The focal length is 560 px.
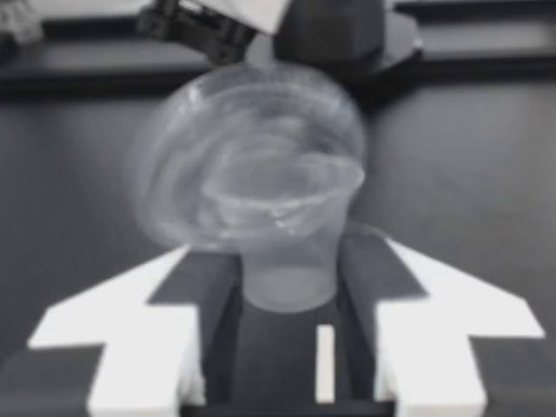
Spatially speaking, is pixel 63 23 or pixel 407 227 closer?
pixel 407 227

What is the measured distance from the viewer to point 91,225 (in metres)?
0.42

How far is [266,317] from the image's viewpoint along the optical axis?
33.8 centimetres

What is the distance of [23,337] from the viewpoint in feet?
1.12

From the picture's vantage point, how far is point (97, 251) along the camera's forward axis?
1.303 ft

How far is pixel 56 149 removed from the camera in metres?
0.51

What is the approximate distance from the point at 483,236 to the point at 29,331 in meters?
0.30

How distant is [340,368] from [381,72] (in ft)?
1.10

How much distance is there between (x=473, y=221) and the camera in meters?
0.39

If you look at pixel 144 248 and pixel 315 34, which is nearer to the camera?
pixel 144 248

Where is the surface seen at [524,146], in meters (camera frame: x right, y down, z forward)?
(0.187, -0.048, 0.453)

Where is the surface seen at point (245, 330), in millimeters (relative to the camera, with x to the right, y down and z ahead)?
(-30, 75, 332)

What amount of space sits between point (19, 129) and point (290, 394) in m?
0.41

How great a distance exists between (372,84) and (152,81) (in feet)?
0.78

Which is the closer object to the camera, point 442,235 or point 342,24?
point 442,235

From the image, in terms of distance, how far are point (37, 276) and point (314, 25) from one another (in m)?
0.34

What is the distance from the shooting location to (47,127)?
0.55 m

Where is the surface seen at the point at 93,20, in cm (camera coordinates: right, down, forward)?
(-27.3, -25.1, 74.8)

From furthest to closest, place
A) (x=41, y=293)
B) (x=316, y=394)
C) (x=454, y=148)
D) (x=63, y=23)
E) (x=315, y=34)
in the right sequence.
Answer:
(x=63, y=23)
(x=315, y=34)
(x=454, y=148)
(x=41, y=293)
(x=316, y=394)

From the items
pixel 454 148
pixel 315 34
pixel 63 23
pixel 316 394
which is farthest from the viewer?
pixel 63 23

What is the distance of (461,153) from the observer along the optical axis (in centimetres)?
45.3

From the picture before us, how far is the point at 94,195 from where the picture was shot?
0.45 metres

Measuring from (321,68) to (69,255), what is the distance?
1.016 ft
